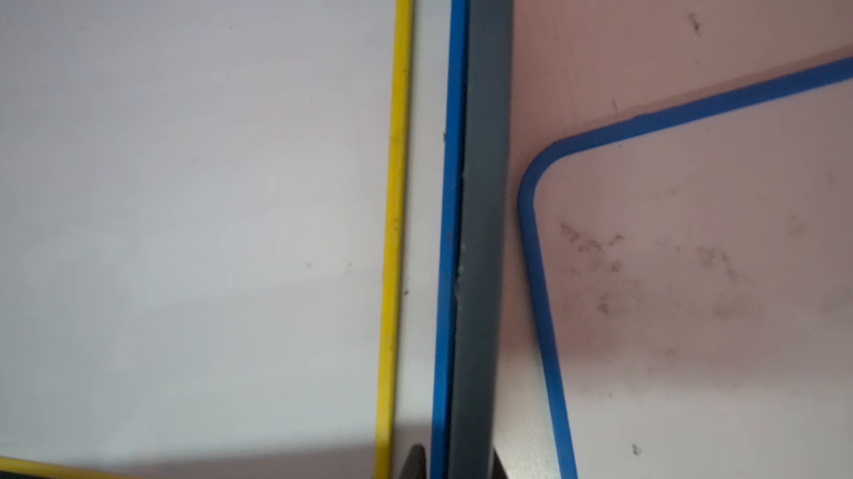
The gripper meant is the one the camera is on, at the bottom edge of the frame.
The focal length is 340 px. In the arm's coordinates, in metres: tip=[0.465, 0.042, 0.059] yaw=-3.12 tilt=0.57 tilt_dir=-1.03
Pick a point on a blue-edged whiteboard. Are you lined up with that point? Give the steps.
Blue-edged whiteboard: pixel (741, 238)
Going straight down, the gripper lands at: (494, 400)
Offset right in the picture ≈ 0.086 m
Offset up in the picture ≈ 0.061 m
Picture right, in the arm's axes = (cos(yaw), sin(yaw)) = (cos(-3.12), sin(-3.12)) = (-1.000, -0.022)
Picture up, in the arm's axes = (-sin(yaw), cos(yaw)) = (0.022, -1.000)
Move = offset right · picture right + offset up · picture up = 0.086 · (-1.000, -0.022) + 0.061 · (0.022, -1.000) = (-0.085, -0.063) m
Goal = tip + move = (0.465, 0.042) + (-0.085, -0.063) = (0.380, -0.021) m
Distance to move = √((-0.085)² + (-0.063)²) = 0.106 m
Lined up (within 0.02 m)? 0.106 ≥ 0.02, so no
